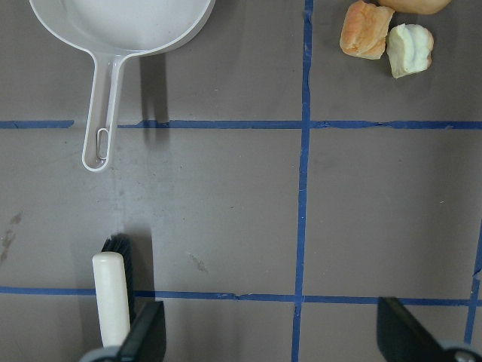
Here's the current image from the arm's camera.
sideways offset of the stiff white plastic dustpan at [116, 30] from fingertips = left by 17 cm
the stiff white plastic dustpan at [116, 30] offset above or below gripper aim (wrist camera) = up by 21 cm
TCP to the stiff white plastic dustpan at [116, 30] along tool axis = 30 cm
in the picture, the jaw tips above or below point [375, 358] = above
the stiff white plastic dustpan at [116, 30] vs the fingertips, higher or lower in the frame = higher
